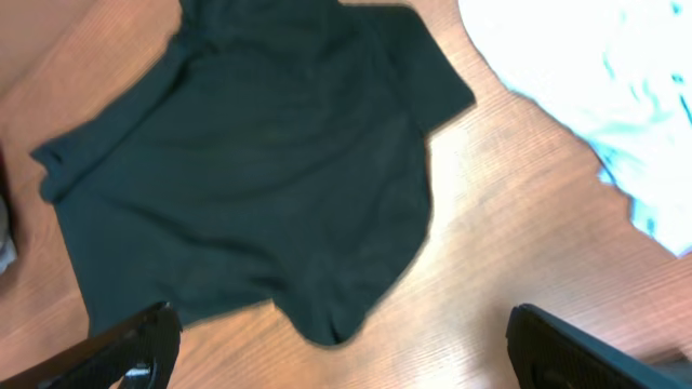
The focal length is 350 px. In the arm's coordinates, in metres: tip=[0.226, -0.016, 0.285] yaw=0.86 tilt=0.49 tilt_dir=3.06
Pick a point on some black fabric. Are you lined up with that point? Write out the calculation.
Black fabric: pixel (236, 187)
Going straight down, the gripper lands at: (427, 215)
Offset right in the picture: about -0.243 m
Offset up in the picture: about 0.028 m
Picture right, in the arm's axes = (cos(yaw), sin(yaw)) = (cos(0.86), sin(0.86)) = (0.652, 0.758)
Picture up, in the arm's axes = (-sin(yaw), cos(yaw)) = (-0.758, 0.652)
Move = offset right * picture right + offset up * picture up = -0.243 * (0.652, 0.758) + 0.028 * (-0.758, 0.652) = (-0.180, -0.166) m
New position = tip + move = (0.226, -0.016) + (-0.180, -0.166) = (0.046, -0.182) m
Length of the move = sqrt((-0.180)^2 + (-0.166)^2) = 0.245 m
Lined up (within 0.02 m)? 0.245 >= 0.02, so no
